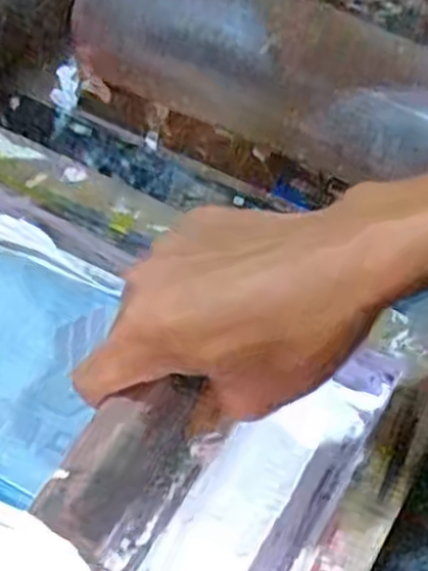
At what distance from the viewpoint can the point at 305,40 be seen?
48.0cm

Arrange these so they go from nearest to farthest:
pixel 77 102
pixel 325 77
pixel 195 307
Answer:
pixel 195 307, pixel 325 77, pixel 77 102

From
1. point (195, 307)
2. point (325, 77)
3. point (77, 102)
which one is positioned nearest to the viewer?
point (195, 307)

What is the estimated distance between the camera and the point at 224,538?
16.00 inches

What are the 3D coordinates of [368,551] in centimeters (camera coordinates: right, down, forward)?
(7.3, 12.6, 36.5)

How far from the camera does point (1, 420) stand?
17.69 inches

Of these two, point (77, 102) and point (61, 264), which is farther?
point (77, 102)

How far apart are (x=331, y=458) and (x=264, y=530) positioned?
53mm

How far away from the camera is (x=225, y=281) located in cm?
29.3

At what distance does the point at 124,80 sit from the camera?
0.532 metres

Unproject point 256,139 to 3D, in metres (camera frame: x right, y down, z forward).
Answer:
(0.028, -0.090, 0.512)

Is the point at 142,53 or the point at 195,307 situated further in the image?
the point at 142,53

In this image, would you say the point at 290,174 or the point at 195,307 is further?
the point at 290,174

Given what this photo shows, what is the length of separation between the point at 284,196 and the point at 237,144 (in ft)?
0.145

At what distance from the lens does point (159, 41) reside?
50.6 centimetres

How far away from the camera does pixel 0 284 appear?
0.488 metres

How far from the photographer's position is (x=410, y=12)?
0.577m

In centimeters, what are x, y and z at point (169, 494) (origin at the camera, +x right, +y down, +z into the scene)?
(-2.0, 9.3, 34.7)

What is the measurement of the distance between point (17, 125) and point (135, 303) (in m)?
0.290

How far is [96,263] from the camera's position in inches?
19.35

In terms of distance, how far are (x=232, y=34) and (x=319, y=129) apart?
7.4 centimetres

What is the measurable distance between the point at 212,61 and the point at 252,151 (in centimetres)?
5.9
